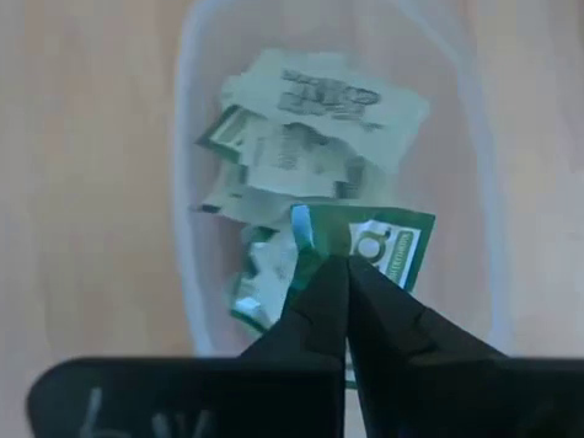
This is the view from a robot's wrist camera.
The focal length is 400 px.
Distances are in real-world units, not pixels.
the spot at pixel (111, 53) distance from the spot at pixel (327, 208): 9.9 cm.
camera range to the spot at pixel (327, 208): 11.3 cm.
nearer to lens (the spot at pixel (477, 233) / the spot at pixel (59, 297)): The spot at pixel (59, 297).
